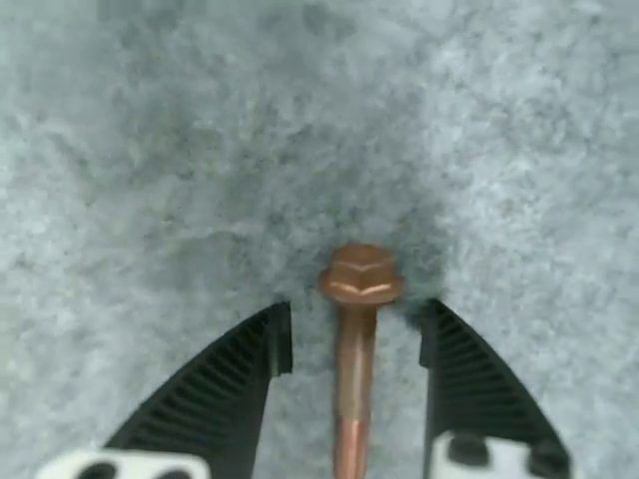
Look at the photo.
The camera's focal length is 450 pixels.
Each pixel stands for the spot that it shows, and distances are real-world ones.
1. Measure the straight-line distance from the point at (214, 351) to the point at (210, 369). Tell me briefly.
Looks like 0.2 inches.
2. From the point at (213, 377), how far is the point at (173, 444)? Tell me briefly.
approx 0.6 inches
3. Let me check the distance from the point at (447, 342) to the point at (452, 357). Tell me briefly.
About 0.2 inches.
